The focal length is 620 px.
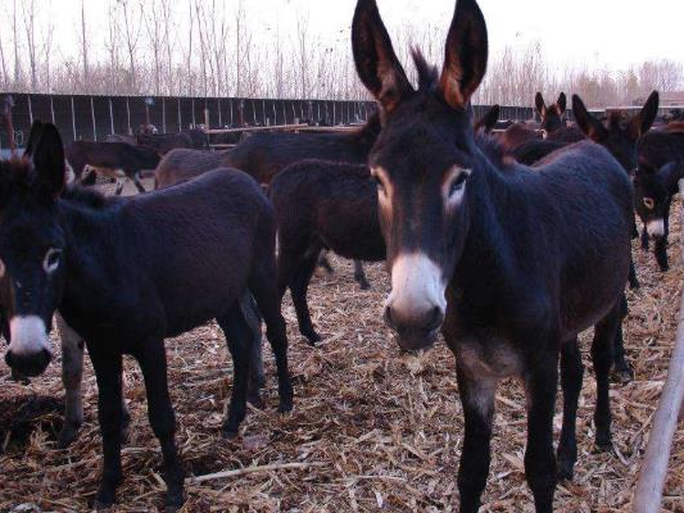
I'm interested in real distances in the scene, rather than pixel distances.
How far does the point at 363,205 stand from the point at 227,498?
3.14 metres

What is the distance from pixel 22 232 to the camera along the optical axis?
283 centimetres

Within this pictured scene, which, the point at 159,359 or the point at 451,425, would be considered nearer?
the point at 159,359

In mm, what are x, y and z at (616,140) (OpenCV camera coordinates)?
(2404, -1016, 5371)

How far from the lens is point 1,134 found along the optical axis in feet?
67.5

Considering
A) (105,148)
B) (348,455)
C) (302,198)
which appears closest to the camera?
(348,455)

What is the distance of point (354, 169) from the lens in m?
6.15

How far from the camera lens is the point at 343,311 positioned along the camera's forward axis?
23.1 feet

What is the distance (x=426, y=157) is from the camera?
1888mm

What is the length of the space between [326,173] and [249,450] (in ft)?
9.74

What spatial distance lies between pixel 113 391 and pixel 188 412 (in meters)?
1.23

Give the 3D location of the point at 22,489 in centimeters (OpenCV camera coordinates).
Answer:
(-182, 133, 358)

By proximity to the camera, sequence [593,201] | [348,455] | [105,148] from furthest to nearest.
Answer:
[105,148]
[348,455]
[593,201]

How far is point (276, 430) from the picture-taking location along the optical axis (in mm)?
4288

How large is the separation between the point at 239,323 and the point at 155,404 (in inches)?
49.6

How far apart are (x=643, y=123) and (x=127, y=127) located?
25992 mm

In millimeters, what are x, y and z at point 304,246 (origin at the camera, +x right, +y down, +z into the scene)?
(-359, -93, 5998)

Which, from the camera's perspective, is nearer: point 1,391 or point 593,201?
point 593,201

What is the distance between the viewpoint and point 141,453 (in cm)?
394

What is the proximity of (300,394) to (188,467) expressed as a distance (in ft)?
4.11

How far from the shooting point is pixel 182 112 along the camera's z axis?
30.8 m

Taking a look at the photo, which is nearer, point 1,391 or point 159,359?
point 159,359

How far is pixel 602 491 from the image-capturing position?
339cm
